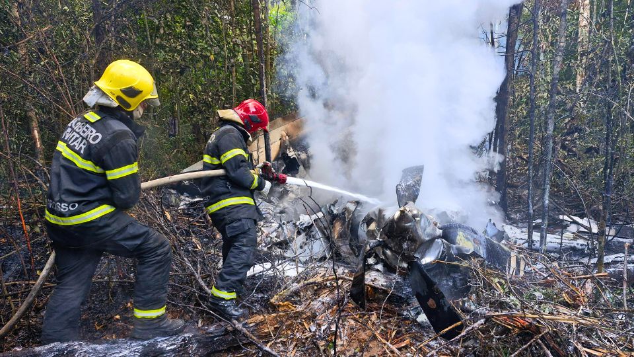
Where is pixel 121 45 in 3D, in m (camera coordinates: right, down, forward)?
(-2.90, -1.98, 5.95)

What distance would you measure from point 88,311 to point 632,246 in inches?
279

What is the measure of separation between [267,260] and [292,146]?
4.13 meters

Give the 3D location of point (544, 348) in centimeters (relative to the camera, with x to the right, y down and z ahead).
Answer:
(129, 96, 228)

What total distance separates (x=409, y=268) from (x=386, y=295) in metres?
0.30

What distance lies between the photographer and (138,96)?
103 inches

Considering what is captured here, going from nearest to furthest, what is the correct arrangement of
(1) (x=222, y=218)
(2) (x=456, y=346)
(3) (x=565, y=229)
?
(2) (x=456, y=346)
(1) (x=222, y=218)
(3) (x=565, y=229)

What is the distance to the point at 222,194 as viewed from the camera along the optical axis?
3.39 meters

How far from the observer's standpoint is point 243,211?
338 cm

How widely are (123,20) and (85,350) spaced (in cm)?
456

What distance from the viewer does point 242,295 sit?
358cm

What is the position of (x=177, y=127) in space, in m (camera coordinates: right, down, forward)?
(-2.60, -0.94, 7.49)

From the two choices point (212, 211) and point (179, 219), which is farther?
point (179, 219)

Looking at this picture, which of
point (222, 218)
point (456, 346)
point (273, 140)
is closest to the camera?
point (456, 346)

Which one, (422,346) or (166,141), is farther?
(166,141)

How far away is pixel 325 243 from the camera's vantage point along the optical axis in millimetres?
4973

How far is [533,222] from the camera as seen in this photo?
713cm

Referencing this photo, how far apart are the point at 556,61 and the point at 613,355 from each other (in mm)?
4783

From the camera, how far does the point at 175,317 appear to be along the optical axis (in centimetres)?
331

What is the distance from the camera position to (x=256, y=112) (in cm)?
360

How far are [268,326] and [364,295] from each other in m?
0.82

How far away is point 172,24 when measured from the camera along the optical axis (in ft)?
23.4

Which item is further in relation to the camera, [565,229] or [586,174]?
[586,174]
